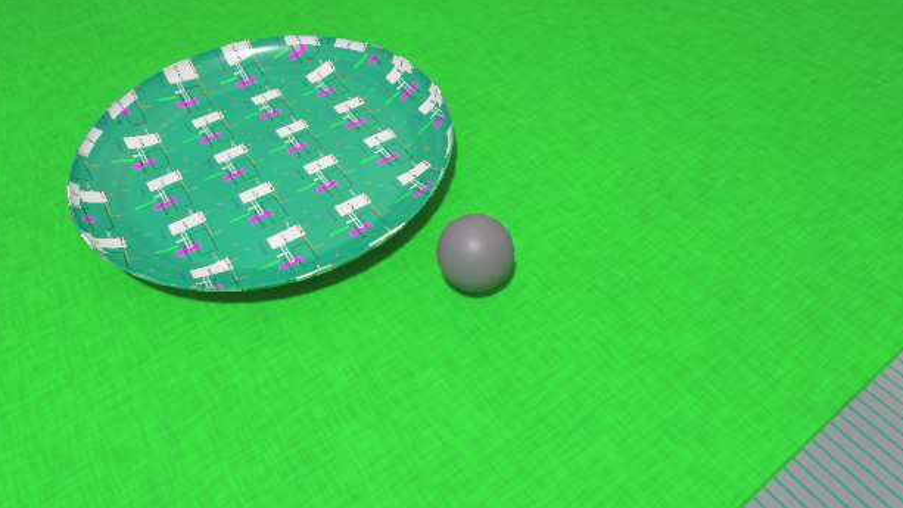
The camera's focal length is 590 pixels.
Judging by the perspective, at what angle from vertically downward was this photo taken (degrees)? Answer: 39°
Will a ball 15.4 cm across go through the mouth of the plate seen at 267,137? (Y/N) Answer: Y
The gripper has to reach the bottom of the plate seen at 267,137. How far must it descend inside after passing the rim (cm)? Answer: 2.2 cm
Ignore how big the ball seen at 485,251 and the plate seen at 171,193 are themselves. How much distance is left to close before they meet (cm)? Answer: 2.4 cm
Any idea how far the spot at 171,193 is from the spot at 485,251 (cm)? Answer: 24.4 cm
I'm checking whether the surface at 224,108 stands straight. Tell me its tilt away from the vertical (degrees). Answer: 90°
